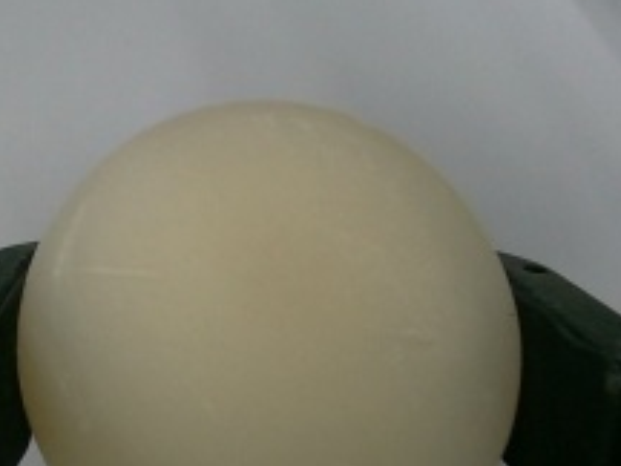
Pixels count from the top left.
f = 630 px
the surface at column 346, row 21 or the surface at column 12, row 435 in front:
the surface at column 12, row 435
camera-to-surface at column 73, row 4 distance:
14.8 centimetres
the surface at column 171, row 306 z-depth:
6.8 centimetres
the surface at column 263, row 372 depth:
6.8 centimetres
